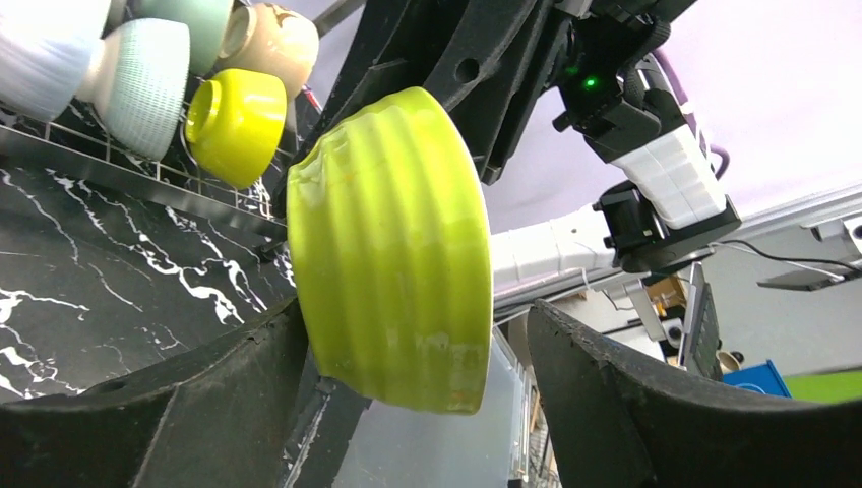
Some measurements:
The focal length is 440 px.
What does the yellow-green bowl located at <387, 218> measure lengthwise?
8.9 centimetres.
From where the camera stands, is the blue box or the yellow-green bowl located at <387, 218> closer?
The yellow-green bowl.
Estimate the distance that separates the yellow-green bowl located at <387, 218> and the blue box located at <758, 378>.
275.4 centimetres.
